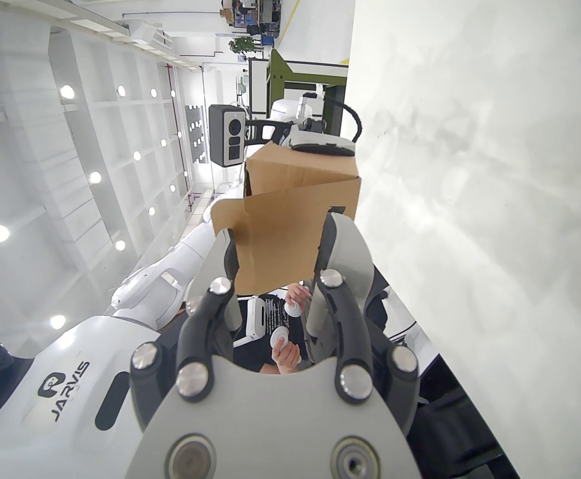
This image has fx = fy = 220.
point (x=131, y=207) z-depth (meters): 5.09
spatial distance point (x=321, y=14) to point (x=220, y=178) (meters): 4.92
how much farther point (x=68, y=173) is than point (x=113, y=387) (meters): 3.43
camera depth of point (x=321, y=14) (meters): 2.07
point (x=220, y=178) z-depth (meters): 6.39
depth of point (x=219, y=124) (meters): 0.23
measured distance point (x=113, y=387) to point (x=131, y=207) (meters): 5.96
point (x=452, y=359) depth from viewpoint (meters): 0.27
